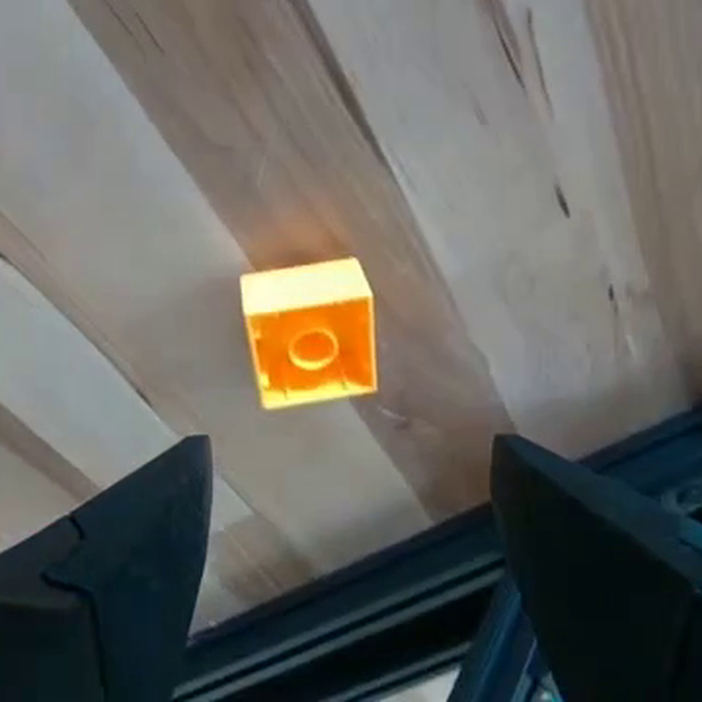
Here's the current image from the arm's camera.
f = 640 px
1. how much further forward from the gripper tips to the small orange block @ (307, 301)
0.054 m
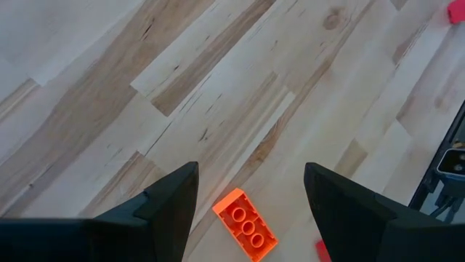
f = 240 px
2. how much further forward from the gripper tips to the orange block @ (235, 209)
0.082 m
